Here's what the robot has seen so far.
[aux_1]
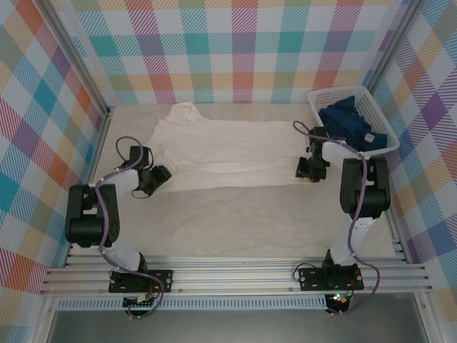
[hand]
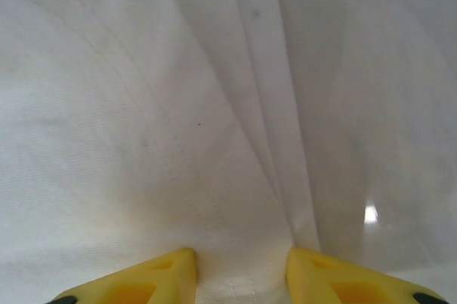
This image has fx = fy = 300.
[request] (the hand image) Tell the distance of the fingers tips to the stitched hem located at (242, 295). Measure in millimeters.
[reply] It measures 10 mm.
